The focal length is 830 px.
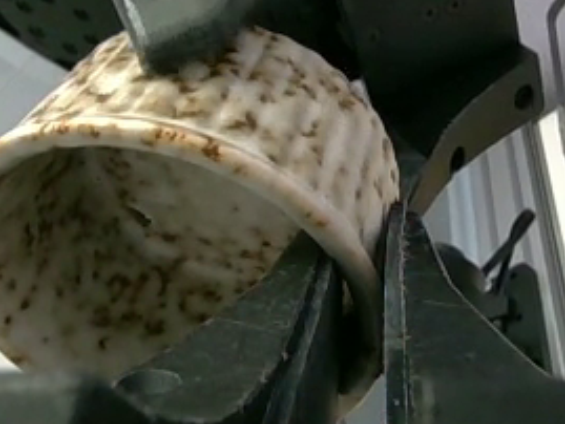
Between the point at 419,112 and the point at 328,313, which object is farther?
the point at 419,112

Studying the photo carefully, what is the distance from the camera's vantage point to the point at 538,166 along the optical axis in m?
0.680

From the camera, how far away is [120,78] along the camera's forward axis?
128mm

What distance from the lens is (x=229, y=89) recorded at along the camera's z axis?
124mm

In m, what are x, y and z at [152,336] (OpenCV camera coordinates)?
(-0.025, 0.024, 0.169)

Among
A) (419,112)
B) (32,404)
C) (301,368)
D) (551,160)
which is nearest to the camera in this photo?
(32,404)

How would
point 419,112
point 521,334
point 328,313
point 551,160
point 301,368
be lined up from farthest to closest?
point 551,160 > point 521,334 > point 419,112 > point 328,313 > point 301,368

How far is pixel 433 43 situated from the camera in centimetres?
22.5

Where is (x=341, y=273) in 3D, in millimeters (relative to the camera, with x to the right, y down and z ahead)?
(9, 9, 118)

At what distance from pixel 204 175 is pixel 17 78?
0.773 feet

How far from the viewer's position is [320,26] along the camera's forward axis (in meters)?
0.221

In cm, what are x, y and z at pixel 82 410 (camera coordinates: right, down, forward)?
(-0.8, 0.8, 3.6)

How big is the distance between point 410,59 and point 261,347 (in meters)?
0.154

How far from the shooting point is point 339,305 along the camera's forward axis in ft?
0.375

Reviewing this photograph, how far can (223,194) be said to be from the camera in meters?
0.160

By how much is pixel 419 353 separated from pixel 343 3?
14.6 centimetres

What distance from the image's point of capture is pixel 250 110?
0.122 m

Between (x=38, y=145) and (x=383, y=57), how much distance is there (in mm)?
123

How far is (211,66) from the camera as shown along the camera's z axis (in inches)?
5.08

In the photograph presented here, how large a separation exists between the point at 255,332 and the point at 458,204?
2.238ft

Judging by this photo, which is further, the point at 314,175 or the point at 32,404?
the point at 314,175

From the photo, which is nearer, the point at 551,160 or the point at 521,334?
the point at 521,334
